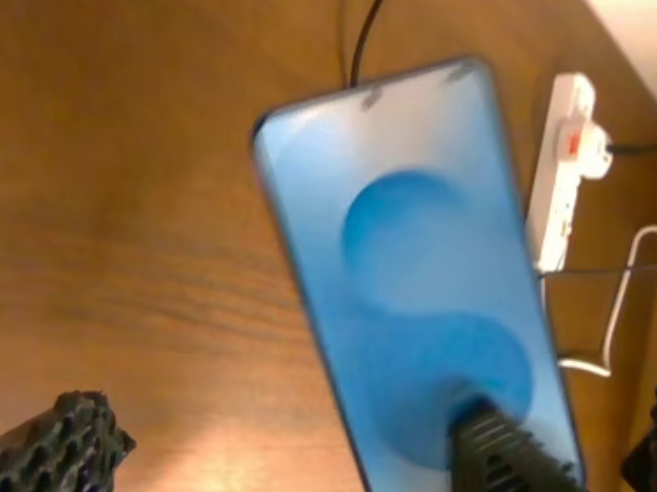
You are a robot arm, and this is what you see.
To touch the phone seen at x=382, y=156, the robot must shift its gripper 2 millimeters to the left, 14 millimeters up and 92 millimeters forward.
